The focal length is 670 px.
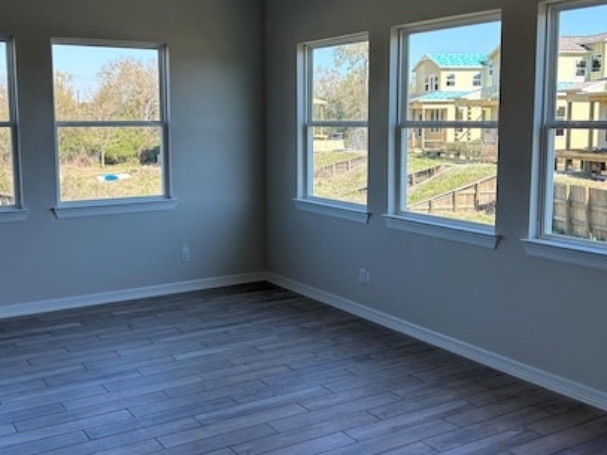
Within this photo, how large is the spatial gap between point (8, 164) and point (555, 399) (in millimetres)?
4132

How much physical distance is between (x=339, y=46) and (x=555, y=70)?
6.59ft

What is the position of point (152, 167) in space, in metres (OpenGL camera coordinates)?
(-1.31, 0.52, -5.73)

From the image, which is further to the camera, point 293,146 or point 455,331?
point 293,146

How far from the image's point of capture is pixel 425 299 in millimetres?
4626

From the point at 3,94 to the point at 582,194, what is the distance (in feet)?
13.4

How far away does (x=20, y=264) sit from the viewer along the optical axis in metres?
5.17

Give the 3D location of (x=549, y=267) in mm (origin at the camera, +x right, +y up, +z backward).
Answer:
(1372, -222, -3801)

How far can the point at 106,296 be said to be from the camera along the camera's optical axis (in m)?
5.57

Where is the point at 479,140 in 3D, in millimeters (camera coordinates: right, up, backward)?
(1108, 548, -4245)

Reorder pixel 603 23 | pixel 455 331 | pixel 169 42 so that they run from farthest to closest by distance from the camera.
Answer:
1. pixel 169 42
2. pixel 455 331
3. pixel 603 23

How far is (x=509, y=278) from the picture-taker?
4.03m

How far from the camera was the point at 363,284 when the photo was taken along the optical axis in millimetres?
5190

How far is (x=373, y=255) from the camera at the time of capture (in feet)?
16.6

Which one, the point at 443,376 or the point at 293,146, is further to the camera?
the point at 293,146

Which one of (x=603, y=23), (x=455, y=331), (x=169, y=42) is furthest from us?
(x=169, y=42)

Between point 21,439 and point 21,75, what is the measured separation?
114 inches

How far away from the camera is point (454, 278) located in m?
4.40

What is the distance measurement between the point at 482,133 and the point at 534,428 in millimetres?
1796

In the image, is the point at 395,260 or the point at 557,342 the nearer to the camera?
the point at 557,342

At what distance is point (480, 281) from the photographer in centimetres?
421

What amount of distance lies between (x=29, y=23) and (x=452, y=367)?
391 centimetres

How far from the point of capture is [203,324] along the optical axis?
197 inches
